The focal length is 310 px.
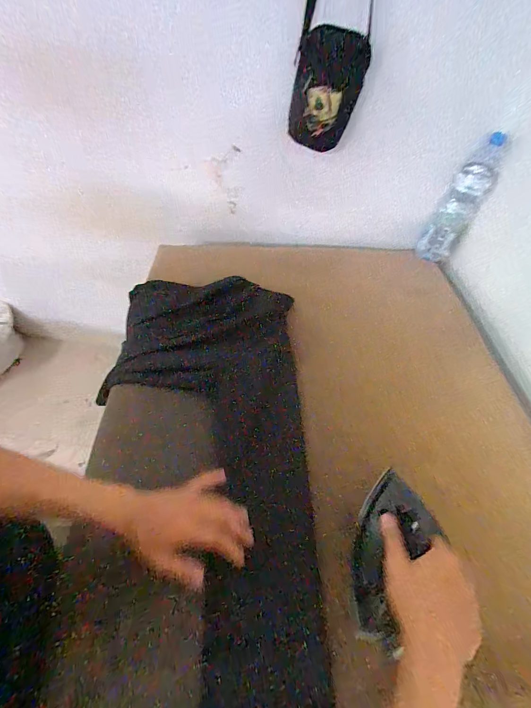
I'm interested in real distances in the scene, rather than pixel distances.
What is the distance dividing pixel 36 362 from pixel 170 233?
3.485 ft

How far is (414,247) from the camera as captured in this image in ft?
3.18

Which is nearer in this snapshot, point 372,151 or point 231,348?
point 231,348

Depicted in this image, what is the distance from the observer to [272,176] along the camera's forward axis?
88.6 cm

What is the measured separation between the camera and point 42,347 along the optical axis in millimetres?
1574

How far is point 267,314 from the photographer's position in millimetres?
721

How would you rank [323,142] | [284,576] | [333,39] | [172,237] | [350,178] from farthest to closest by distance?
[172,237] → [350,178] → [323,142] → [333,39] → [284,576]

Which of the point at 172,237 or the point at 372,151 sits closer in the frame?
the point at 372,151

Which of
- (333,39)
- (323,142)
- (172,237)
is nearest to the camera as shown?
(333,39)

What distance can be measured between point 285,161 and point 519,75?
1.707 ft

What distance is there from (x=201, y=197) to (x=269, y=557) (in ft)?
3.09

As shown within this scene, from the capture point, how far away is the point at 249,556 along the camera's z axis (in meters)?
0.41

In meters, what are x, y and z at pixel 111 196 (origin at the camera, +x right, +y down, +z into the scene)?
(-0.484, -0.493, 0.967)

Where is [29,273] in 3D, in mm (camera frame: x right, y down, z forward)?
(-1155, -393, 1513)

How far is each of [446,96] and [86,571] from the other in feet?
3.69

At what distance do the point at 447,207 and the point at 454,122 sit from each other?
19.5 cm

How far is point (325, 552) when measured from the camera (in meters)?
0.43

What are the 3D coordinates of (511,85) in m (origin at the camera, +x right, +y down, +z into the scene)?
(0.529, -0.577, 0.664)

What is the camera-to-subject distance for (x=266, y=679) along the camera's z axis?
1.095 ft

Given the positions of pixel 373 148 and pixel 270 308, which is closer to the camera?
pixel 270 308

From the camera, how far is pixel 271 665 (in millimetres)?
342

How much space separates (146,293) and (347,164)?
0.64m

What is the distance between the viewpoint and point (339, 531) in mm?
444
